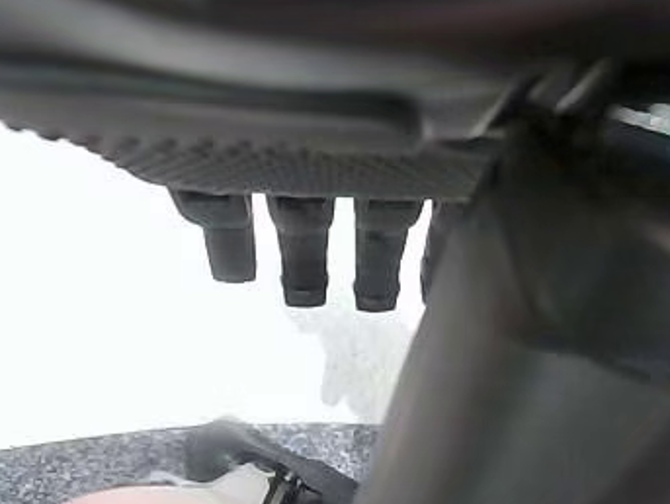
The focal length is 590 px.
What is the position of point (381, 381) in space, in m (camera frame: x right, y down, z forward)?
(0.041, 0.116, 0.511)

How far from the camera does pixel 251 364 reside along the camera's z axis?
19.95 inches

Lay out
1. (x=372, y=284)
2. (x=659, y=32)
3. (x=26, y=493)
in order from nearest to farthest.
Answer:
(x=659, y=32) → (x=372, y=284) → (x=26, y=493)

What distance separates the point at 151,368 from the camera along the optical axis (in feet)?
1.653

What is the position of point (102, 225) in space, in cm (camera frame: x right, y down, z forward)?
(-20.3, -2.1, 52.5)

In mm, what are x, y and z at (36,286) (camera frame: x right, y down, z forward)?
(-259, 31, 514)

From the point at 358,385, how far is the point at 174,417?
162mm

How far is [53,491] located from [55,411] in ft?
0.218

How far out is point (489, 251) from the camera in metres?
0.061

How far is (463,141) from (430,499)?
0.038 meters

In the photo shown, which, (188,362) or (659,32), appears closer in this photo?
(659,32)

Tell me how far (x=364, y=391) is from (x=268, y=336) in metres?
0.097

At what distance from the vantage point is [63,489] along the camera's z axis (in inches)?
18.36

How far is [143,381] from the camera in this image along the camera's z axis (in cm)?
50.1

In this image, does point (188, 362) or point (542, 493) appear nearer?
point (542, 493)

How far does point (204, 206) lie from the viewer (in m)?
0.171

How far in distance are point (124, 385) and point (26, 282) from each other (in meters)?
0.124

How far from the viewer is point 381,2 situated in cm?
5.0

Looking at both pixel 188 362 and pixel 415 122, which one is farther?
pixel 188 362

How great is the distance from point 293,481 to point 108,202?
0.952 feet

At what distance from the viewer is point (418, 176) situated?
7.7 cm

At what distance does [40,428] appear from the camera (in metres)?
0.483

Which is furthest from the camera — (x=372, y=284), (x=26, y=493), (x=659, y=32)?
(x=26, y=493)
